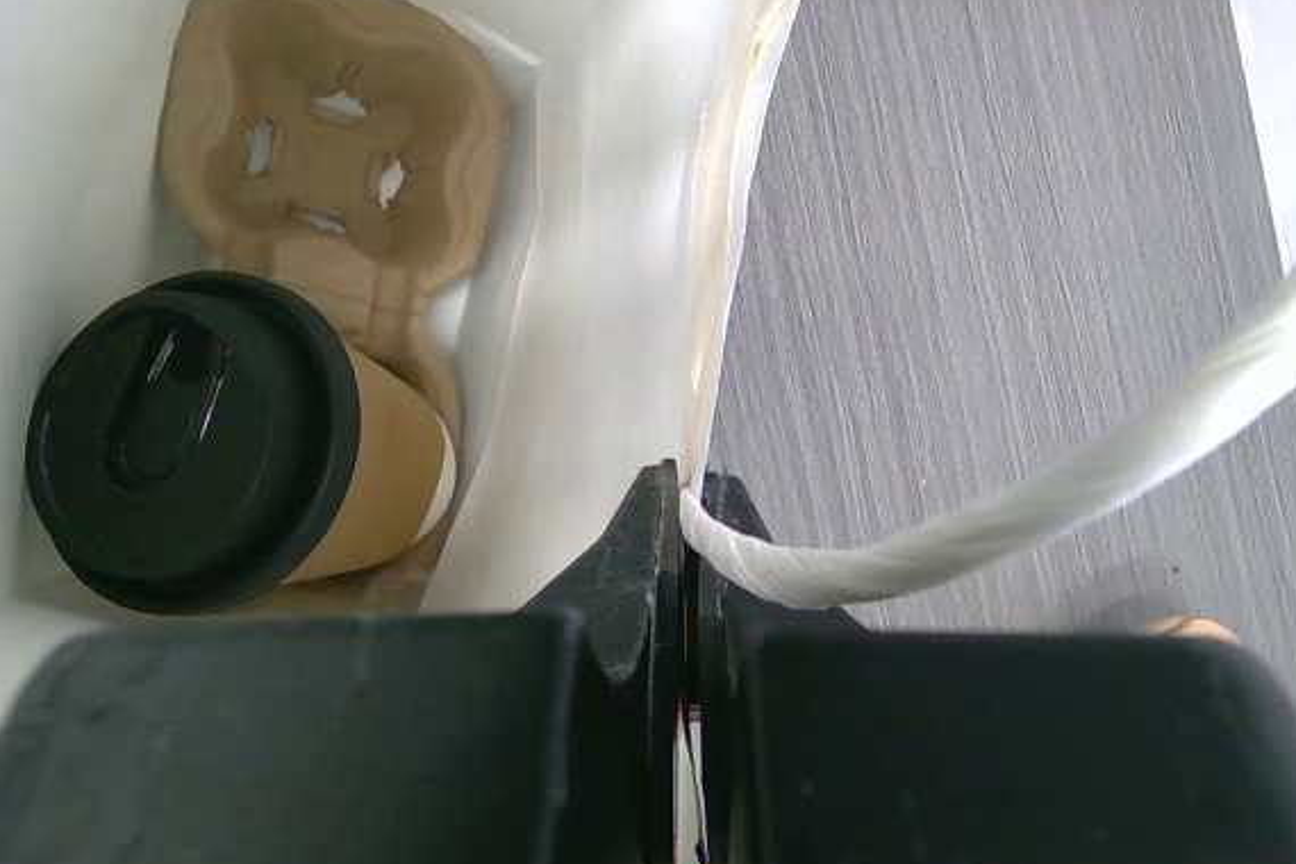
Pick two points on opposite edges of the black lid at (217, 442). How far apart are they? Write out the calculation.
Real size ≈ 8.0 cm
Edge pixels: (28, 442), (358, 442)
Size in the image = 358 - 28 = 330 px
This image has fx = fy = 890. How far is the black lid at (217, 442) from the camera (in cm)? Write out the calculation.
Distance from the camera = focal length * real size / size in the image = 890 * 8.0 / 330 = 21.6 cm
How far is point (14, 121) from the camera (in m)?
0.214
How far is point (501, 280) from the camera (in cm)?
33.6
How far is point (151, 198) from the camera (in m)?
0.280
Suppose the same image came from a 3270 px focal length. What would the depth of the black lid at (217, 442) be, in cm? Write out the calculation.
Distance from the camera = focal length * real size / size in the image = 3270 * 8.0 / 330 = 79.3 cm
